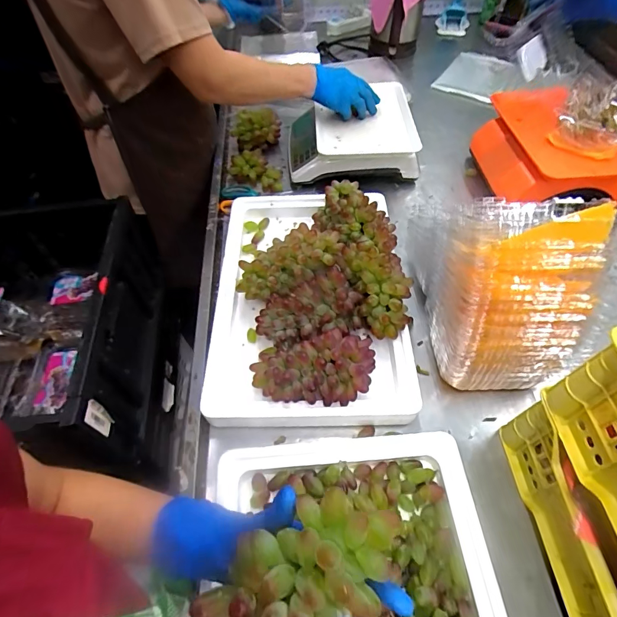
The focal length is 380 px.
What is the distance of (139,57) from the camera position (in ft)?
1.98

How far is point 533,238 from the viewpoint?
41.8 cm

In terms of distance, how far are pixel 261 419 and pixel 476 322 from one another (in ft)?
0.99

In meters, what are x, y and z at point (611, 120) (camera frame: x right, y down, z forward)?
(0.510, -0.317, 0.639)

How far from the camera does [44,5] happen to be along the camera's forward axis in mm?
557

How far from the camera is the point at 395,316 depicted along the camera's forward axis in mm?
546

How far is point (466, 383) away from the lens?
54.3 centimetres

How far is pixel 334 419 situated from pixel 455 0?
4.333 ft

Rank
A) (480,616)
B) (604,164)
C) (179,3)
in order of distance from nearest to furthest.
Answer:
(480,616)
(179,3)
(604,164)

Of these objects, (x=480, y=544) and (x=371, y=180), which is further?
(x=371, y=180)

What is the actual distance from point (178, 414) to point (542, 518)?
775 millimetres

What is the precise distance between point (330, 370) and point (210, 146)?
0.60 meters

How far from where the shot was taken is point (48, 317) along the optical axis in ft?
2.15

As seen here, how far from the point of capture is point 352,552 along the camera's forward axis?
0.25 metres

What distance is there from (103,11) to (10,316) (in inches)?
20.12

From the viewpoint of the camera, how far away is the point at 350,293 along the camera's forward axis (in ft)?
1.85

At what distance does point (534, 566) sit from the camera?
44.6cm

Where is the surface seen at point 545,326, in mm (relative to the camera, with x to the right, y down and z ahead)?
(282, 21, 452)

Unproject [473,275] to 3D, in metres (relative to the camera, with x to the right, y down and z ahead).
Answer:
(0.185, -0.037, 0.425)

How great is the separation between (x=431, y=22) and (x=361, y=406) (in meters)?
1.34

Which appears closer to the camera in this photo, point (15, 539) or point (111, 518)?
point (15, 539)

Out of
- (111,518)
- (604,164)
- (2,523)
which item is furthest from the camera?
(604,164)

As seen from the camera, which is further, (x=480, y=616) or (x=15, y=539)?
(x=480, y=616)
